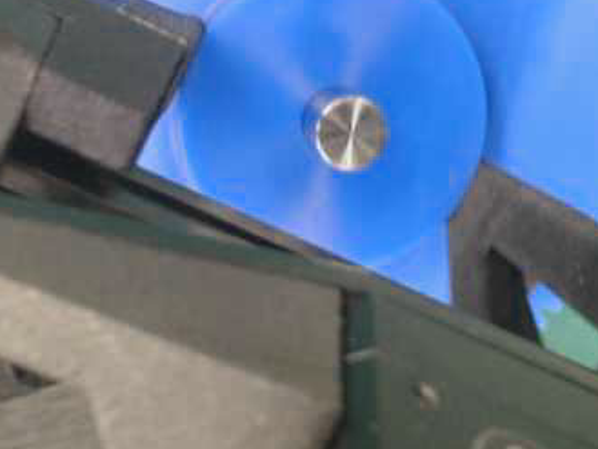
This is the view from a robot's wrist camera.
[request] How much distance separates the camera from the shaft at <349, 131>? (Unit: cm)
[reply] 15.6 cm.
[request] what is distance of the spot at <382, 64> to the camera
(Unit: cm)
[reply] 15.4 cm.
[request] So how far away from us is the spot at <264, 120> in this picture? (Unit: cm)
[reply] 16.3 cm.
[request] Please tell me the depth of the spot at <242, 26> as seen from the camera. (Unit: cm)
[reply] 16.8 cm.
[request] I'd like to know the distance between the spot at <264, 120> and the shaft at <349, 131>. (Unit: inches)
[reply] 0.5 in.
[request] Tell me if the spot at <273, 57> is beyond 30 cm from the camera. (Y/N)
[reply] N.
